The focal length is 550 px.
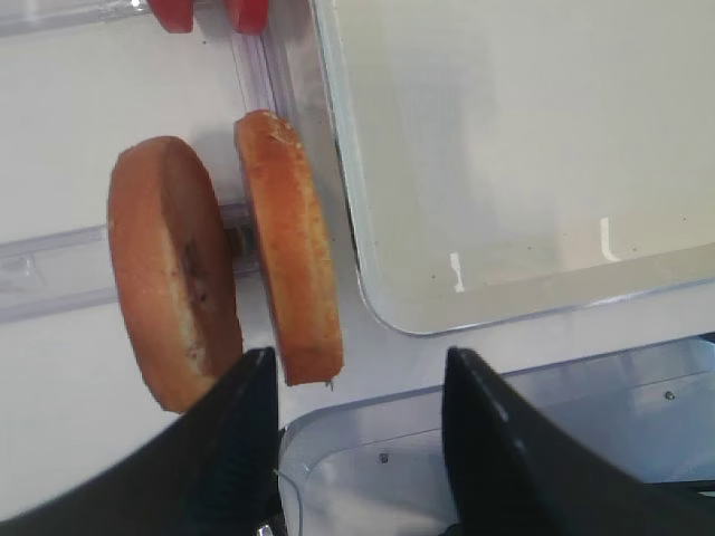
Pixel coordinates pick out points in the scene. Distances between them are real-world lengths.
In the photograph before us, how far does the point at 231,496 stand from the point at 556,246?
0.22m

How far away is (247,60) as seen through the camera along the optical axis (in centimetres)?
23.4

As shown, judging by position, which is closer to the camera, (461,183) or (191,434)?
(191,434)

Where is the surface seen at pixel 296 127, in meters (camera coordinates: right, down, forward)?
(-0.027, -0.051, 0.241)

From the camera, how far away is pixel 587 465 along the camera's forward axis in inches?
2.93

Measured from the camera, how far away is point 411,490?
51.1 centimetres

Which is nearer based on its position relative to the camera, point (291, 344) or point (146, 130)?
point (291, 344)

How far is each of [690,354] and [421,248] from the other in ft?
1.28

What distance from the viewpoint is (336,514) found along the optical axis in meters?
0.51

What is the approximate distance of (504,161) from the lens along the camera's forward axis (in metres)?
0.25

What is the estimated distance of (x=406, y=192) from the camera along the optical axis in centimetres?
25.2

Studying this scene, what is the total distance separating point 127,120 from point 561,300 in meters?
0.21

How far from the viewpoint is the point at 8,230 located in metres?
0.24

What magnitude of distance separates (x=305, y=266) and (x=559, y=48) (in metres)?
0.17

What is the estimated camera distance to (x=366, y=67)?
9.45 inches

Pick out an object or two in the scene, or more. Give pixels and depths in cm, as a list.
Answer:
- empty tray (514, 146): 25.2 cm
- bun halves (225, 269): 21.7 cm

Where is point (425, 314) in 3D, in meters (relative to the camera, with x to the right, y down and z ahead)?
(0.030, 0.033, 0.251)

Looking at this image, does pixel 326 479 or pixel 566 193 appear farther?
pixel 326 479
